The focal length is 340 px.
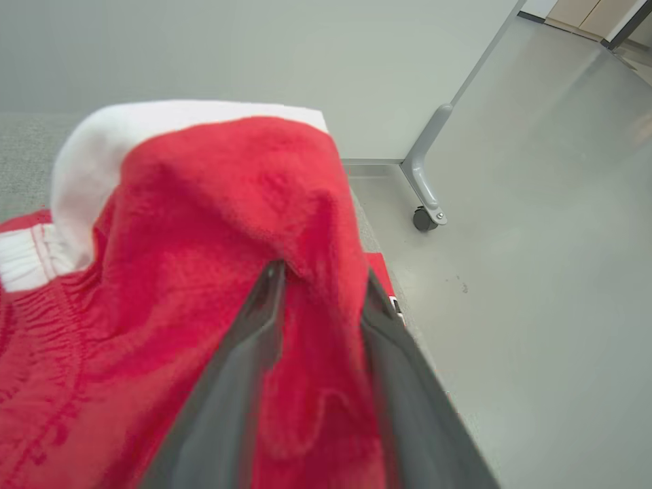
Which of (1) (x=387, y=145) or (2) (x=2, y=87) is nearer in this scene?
(2) (x=2, y=87)

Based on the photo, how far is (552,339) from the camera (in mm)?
800

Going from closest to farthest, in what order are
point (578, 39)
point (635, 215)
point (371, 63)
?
1. point (371, 63)
2. point (635, 215)
3. point (578, 39)

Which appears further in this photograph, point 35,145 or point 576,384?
point 576,384

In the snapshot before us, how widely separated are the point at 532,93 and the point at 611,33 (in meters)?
2.153

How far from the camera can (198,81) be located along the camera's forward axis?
50.8cm

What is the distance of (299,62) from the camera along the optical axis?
54.0 centimetres

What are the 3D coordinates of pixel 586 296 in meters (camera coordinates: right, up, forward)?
(0.691, -0.138, 0.920)

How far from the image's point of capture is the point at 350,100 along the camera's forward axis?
0.635m

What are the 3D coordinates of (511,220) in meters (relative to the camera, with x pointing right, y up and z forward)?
(0.544, 0.071, 1.017)

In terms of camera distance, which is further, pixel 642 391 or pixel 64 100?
pixel 642 391

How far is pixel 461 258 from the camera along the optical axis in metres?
0.865

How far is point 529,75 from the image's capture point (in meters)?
1.799

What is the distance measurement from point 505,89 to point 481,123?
0.425 meters

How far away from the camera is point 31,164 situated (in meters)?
0.199

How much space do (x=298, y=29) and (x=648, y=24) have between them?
4.002 metres

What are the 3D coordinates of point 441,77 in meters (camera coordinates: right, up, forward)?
(0.224, 0.325, 0.662)

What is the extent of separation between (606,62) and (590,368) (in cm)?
282.7

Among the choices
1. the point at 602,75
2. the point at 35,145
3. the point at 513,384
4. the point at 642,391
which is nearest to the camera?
the point at 35,145

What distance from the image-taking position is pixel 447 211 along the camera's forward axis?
0.948m

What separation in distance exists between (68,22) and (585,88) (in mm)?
2494

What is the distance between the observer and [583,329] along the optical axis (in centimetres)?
84.8

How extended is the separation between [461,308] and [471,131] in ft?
2.596
